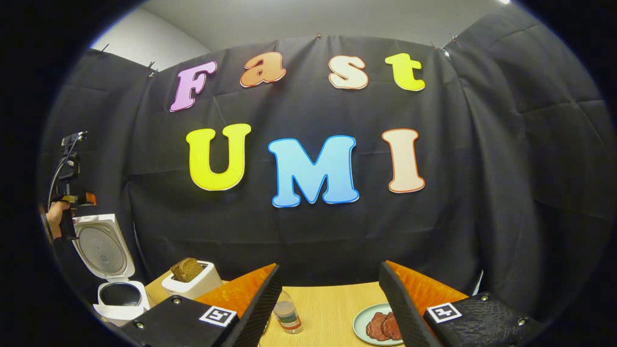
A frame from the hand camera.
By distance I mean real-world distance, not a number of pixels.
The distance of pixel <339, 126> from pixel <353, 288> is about 71 cm.
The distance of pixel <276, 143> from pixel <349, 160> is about 30 cm.
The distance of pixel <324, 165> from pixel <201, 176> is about 56 cm.
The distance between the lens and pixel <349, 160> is 75 cm.
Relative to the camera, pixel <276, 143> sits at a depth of 79 cm.
